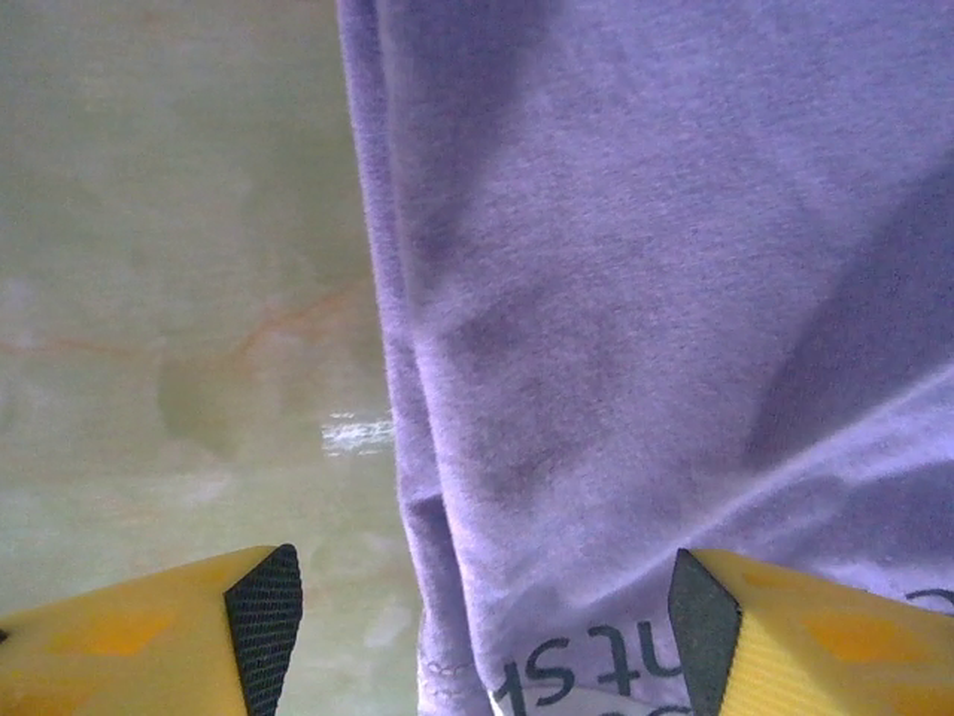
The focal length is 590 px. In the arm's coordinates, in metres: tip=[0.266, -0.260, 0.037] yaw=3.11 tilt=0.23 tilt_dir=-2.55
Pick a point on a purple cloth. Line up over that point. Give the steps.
Purple cloth: pixel (661, 223)
Spot straight below the gripper: (477, 516)
Gap right in the image ≈ 0.031 m
Gap up in the image ≈ 0.048 m
Image right, in the arm's axes = (cos(yaw), sin(yaw)) = (cos(3.11), sin(3.11)) = (-1.000, 0.032)
Image up, in the arm's axes = (-sin(yaw), cos(yaw)) = (-0.032, -1.000)
Move = gap right × image right + gap up × image up = 0.031 × (-1.000, 0.032) + 0.048 × (-0.032, -1.000) = (-0.033, -0.047) m
New position = tip + move = (0.266, -0.260) + (-0.033, -0.047) = (0.233, -0.307) m
Length of the move = √((-0.033)² + (-0.047)²) = 0.057 m
Already lined up (within 0.02 m)? 0.057 ≥ 0.02, so no
